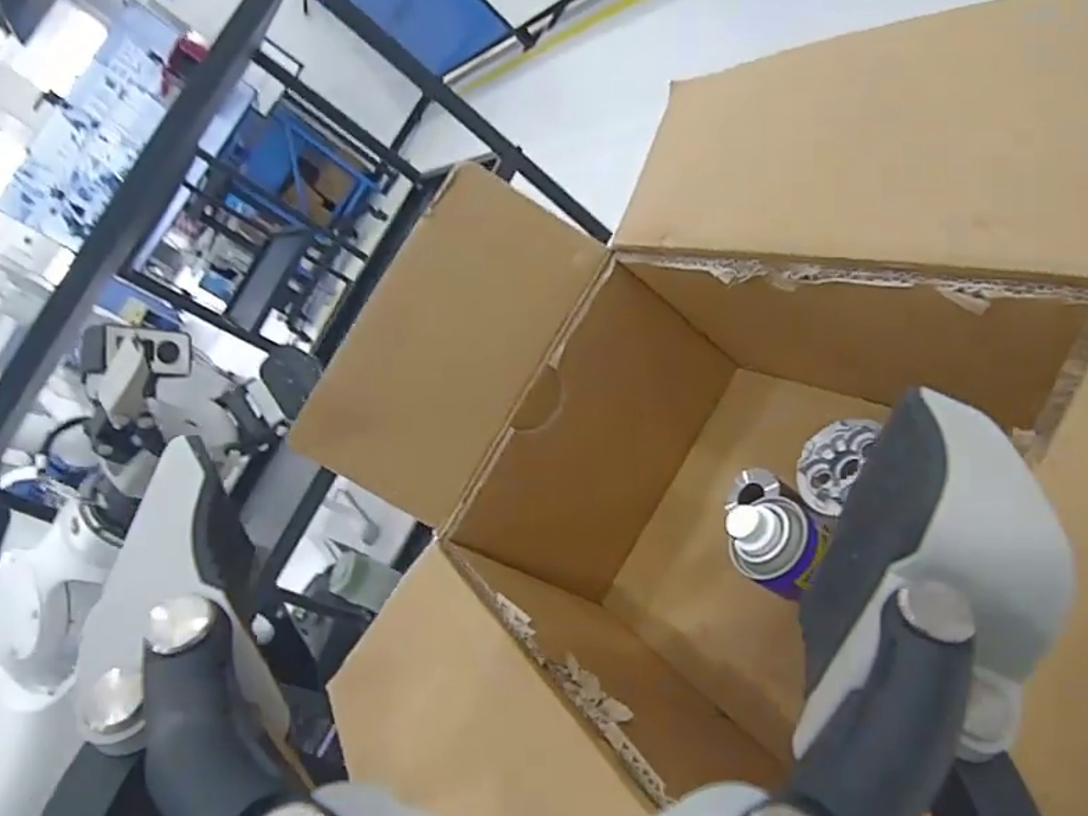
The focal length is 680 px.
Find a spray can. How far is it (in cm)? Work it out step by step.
Location: (773, 538)
Edges: (749, 579), (792, 501)
Span in pixels = √((792 - 749)² + (579 - 501)²) = 89 px
Physical span ≈ 4.3 cm
Depth = focal length × physical span / span in pixels = 680 × 4.3 / 89 = 32.9 cm
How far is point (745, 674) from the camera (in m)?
0.42
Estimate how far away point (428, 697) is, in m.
0.36
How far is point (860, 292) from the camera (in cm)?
30.8
